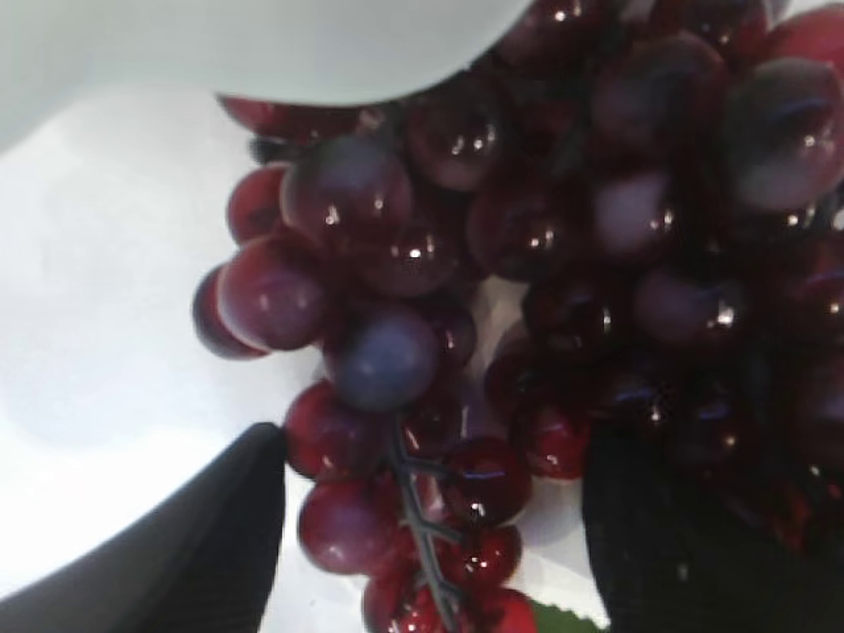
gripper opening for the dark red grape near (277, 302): 1.7 centimetres
